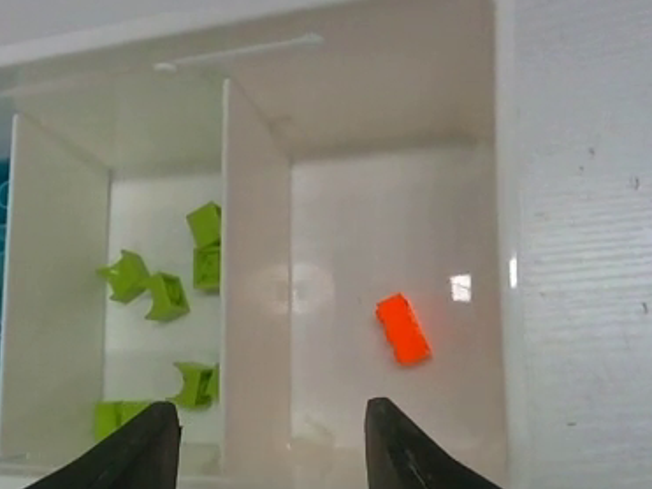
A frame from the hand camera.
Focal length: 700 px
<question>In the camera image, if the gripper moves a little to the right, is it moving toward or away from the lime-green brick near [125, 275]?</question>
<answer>away from</answer>
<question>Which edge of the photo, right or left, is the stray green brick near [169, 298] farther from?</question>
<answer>right</answer>
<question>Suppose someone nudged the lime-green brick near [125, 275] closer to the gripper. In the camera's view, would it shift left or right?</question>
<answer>right</answer>
